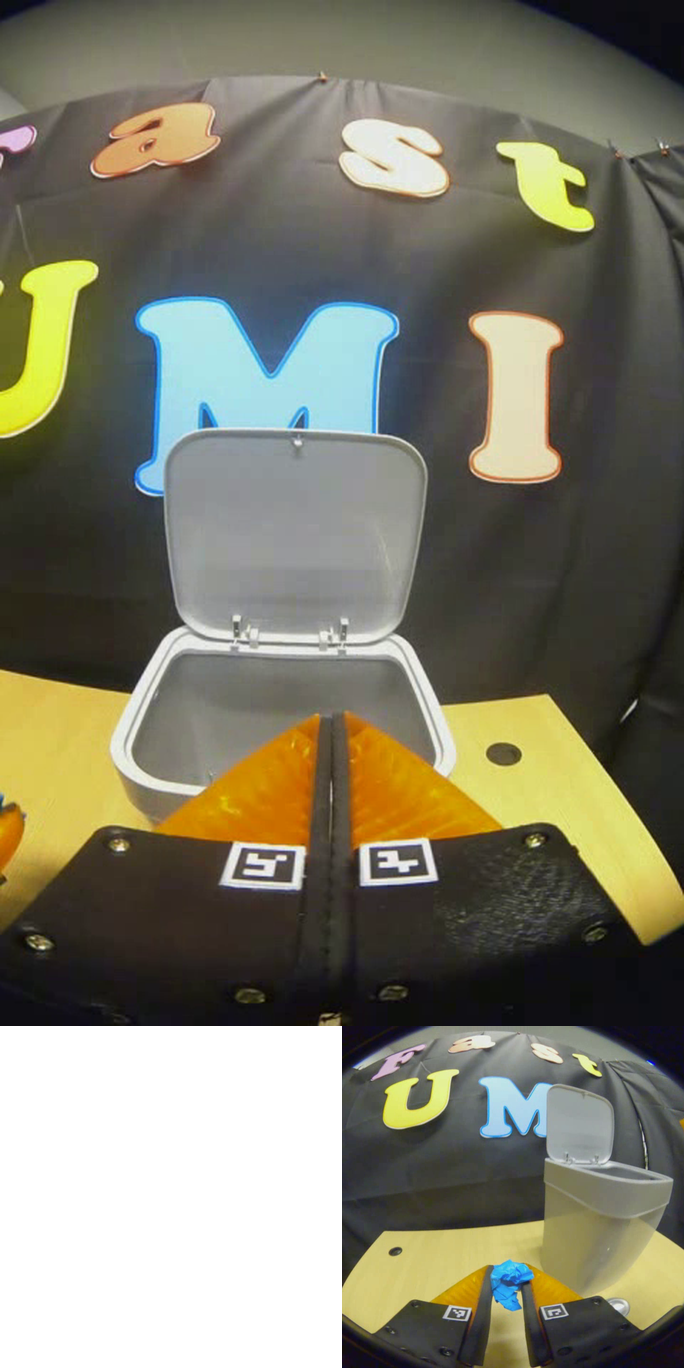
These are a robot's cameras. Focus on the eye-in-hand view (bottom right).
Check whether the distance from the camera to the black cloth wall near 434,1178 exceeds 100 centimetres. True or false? false
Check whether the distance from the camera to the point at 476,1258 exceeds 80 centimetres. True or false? false
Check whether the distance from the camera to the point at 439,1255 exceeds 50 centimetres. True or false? false
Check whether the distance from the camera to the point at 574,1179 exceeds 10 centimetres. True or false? true
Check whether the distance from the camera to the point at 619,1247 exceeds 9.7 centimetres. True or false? true
